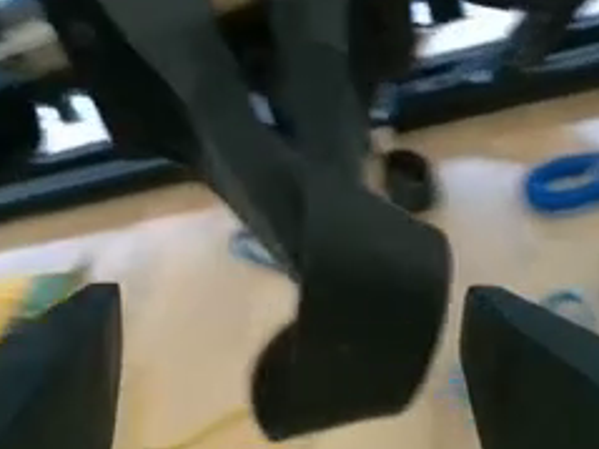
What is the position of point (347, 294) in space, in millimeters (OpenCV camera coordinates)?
(6, 9, 112)

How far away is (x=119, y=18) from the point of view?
149 mm

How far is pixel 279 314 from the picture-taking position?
16.68 inches

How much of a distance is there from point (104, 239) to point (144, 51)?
0.420 meters

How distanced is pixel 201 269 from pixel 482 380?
1.274ft

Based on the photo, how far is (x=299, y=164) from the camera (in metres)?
0.131

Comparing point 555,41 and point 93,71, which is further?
point 555,41

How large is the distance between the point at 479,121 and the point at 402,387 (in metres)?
0.437

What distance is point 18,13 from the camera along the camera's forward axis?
0.187 m

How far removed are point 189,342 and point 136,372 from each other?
3.1 cm

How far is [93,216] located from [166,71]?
0.460 meters

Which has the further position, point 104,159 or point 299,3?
point 104,159

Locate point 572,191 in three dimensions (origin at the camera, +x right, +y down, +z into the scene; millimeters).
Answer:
(137, -17, 427)

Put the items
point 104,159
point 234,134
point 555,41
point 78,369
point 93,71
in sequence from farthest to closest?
point 104,159 > point 555,41 > point 93,71 > point 234,134 > point 78,369

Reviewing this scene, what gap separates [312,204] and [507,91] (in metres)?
0.441

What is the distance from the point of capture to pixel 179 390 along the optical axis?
39.6 cm

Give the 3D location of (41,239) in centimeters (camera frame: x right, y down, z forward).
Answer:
(-19.0, 1.1, 57.9)

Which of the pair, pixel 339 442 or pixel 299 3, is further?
pixel 339 442

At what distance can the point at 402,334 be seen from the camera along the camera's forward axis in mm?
115

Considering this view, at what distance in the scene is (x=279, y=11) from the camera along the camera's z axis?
146 mm

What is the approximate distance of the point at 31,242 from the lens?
1.920 ft

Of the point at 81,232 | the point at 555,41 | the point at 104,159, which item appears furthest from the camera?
the point at 104,159

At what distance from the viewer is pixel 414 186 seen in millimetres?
465
